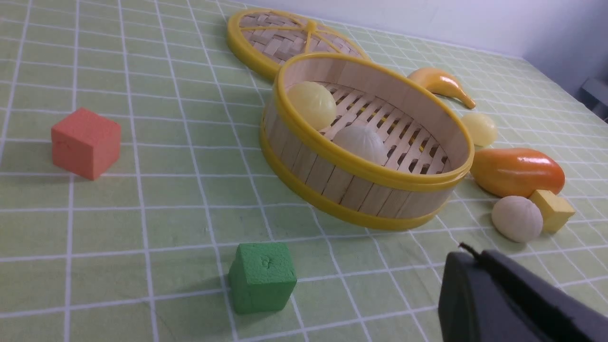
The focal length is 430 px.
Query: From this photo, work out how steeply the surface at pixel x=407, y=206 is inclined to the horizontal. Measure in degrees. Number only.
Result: 89
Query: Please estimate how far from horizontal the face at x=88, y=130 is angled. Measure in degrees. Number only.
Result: 1
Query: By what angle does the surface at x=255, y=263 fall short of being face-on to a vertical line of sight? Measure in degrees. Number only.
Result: 2
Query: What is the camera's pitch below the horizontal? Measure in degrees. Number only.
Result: 36
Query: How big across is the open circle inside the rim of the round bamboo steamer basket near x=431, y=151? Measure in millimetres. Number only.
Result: 220
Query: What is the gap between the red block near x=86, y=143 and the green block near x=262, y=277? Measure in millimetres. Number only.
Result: 125
